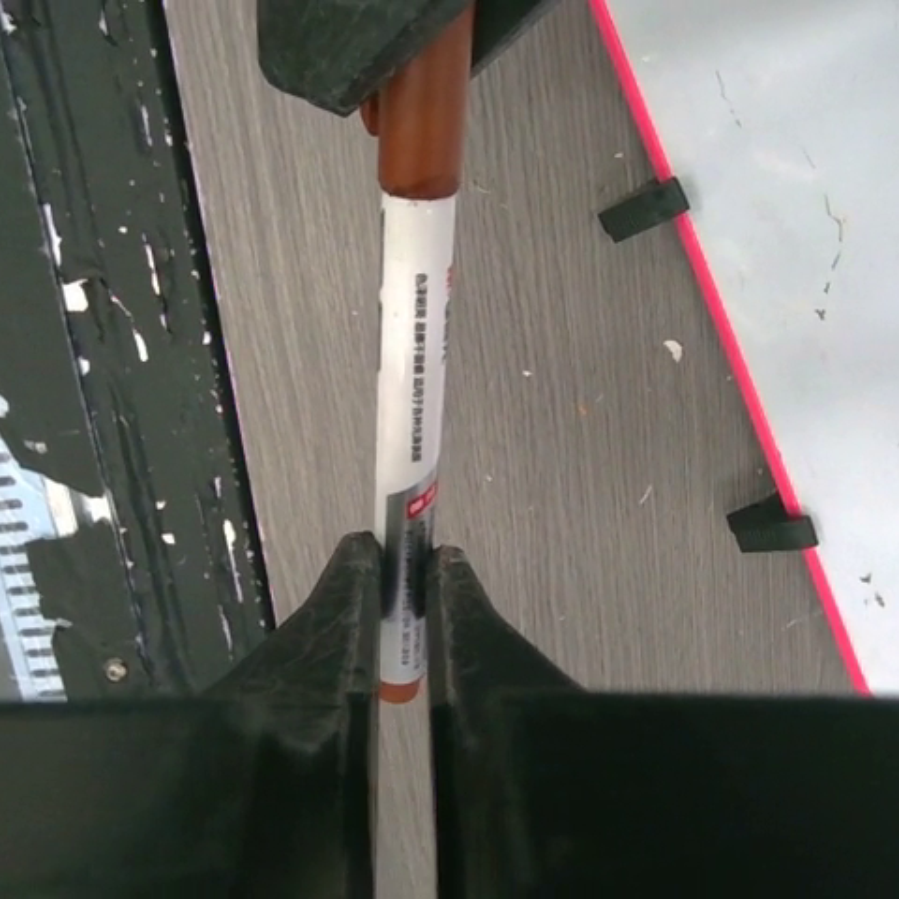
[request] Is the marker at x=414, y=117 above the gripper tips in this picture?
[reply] Yep.
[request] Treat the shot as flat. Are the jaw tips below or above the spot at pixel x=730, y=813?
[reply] Above.
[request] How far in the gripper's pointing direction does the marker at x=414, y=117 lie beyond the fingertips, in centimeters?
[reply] 1 cm.
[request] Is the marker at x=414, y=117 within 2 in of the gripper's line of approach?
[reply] Nope.
